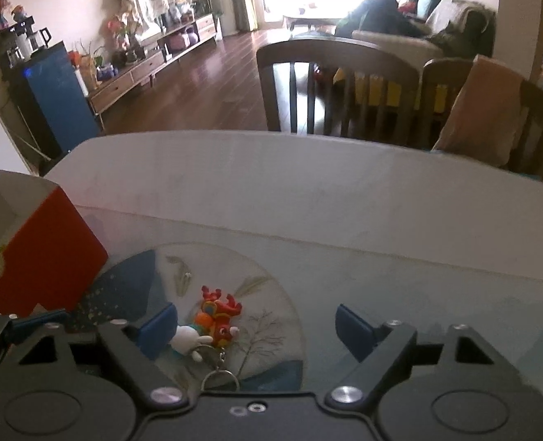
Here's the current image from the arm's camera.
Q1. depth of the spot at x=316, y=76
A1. 222 centimetres

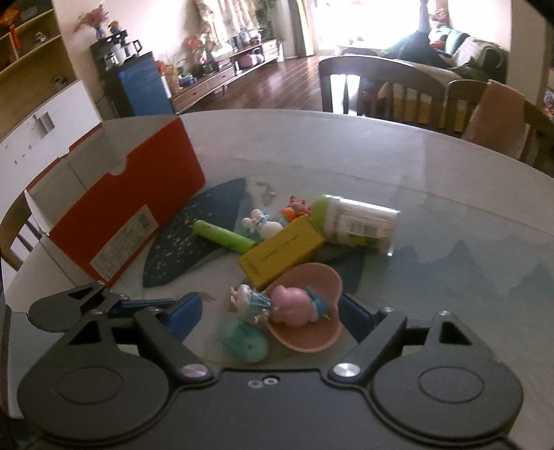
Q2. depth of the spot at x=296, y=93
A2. 255 centimetres

